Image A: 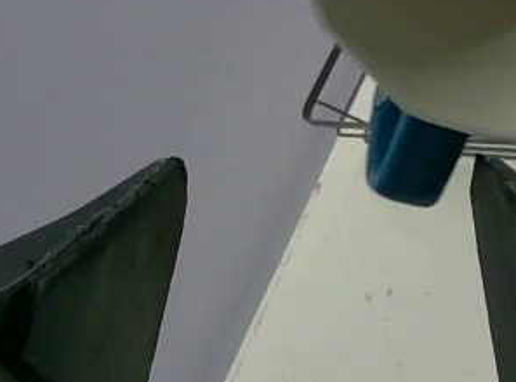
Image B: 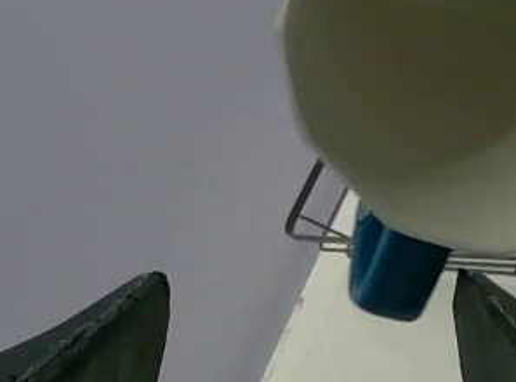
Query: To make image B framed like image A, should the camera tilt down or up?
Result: down
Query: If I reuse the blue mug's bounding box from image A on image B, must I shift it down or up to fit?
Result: down
